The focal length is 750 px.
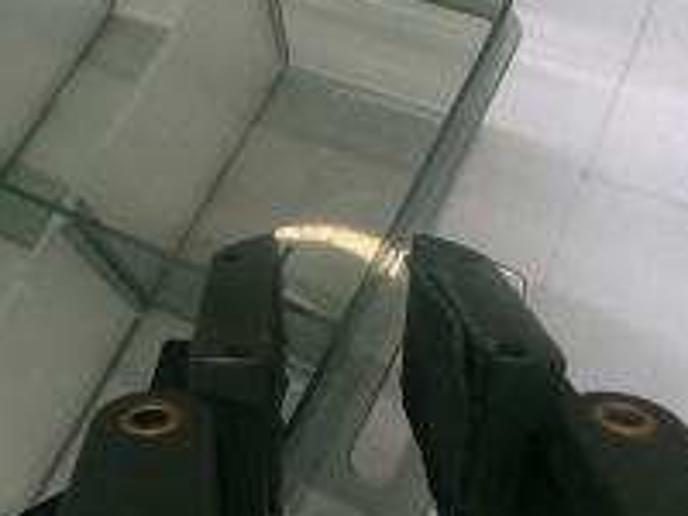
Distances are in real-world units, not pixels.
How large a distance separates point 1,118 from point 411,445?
0.365 feet

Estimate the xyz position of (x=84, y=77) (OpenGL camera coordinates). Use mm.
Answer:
(-63, 43, -177)

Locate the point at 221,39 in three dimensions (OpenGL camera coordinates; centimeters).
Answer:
(-2.3, 4.1, -14.1)

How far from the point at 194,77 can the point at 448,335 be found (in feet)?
0.255

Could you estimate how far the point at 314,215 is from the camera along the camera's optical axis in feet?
0.517

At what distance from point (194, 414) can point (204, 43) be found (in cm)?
8.6

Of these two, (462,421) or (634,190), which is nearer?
(462,421)

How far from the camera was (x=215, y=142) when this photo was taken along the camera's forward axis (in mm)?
154

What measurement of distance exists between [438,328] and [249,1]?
8.7 centimetres

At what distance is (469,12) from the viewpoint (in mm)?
129

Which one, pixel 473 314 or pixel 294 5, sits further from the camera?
pixel 294 5

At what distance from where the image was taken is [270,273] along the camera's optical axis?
0.092 m

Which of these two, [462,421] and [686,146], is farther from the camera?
[686,146]

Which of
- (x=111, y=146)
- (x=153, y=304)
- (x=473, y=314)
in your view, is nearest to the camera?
(x=473, y=314)

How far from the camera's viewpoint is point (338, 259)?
0.503 ft

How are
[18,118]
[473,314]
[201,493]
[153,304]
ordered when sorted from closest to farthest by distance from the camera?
[201,493]
[473,314]
[153,304]
[18,118]

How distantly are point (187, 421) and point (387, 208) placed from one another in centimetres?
9.5

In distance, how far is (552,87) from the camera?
0.167 m

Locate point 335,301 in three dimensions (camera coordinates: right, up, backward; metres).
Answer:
(-0.002, -0.009, -0.149)

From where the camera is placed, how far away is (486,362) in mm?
75

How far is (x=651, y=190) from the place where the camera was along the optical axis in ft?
0.508

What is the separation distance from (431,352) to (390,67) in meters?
0.099

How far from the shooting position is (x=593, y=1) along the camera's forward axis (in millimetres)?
175
